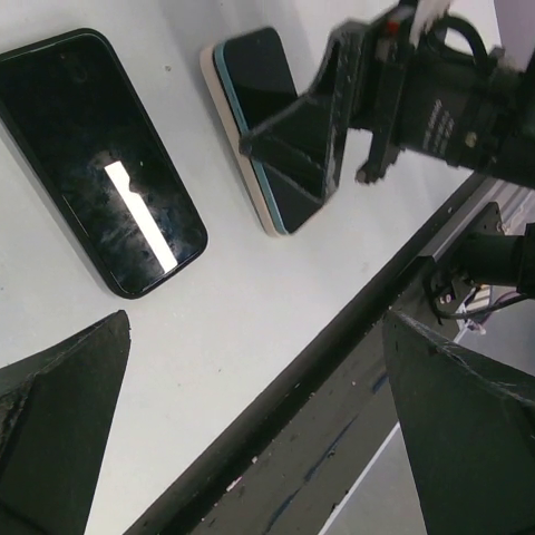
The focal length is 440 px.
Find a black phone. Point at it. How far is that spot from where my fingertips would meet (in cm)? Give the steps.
Where the fingertips would meet: pixel (253, 322), depth ≈ 14.9 cm
Black phone: pixel (60, 91), depth ≈ 23.9 cm
Forward = object depth − fingertip depth = 23.9 − 14.9 = 9.0 cm
Right of the fingertips ≈ -10.8 cm
Down from the fingertips ≈ -11.7 cm
Distance = √(forward² + right² + down²) = √(9.0² + (-10.8)² + (-11.7)²) = 18.3 cm
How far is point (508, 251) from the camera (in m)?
0.497
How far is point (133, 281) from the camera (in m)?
0.271
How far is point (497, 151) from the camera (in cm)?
23.0
